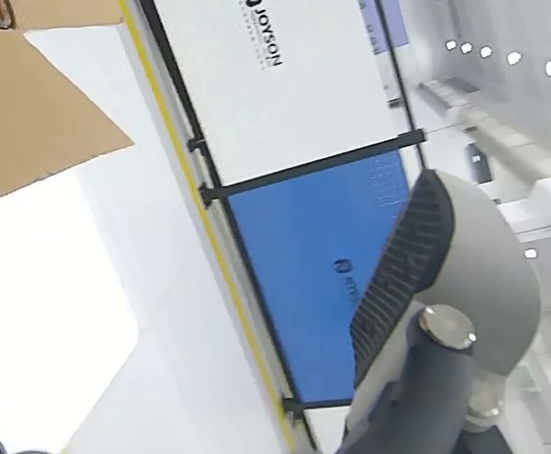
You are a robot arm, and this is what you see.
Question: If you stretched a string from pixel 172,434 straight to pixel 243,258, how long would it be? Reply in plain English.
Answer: Between pixel 172,434 and pixel 243,258, the distance is 1.19 meters.

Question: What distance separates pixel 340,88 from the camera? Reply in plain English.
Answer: Relative to the camera, pixel 340,88 sits at a depth of 2.38 meters.

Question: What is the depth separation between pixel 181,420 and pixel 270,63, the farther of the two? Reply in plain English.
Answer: Measured from the camera, pixel 270,63 sits behind pixel 181,420 by 0.51 meters.

